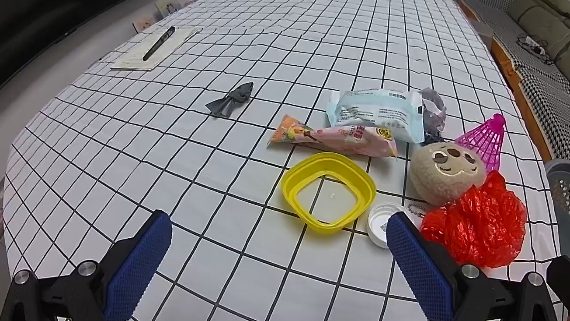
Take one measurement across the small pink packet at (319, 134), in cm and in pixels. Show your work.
Real size ≈ 11.8 cm
Edge pixels: (276, 129), (396, 144)
Size in pixels = √((396 − 276)² + (144 − 129)²) = 121 px
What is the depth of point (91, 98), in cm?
39.5
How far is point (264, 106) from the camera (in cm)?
33.2
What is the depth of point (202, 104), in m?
0.346
